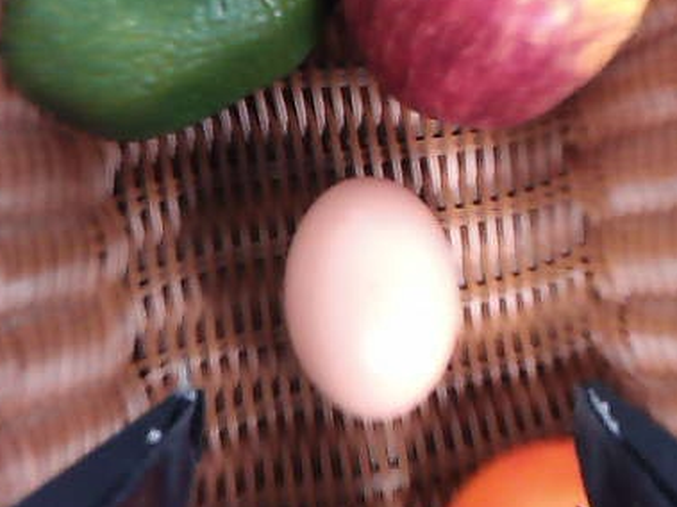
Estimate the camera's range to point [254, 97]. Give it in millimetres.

Depth: 229 mm.

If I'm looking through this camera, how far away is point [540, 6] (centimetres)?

I'd estimate 16.0 cm.

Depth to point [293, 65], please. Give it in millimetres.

Maybe 206 mm.

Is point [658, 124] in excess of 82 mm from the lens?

Yes.

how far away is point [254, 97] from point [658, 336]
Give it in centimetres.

12.9 cm or so.

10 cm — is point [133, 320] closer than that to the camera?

No.

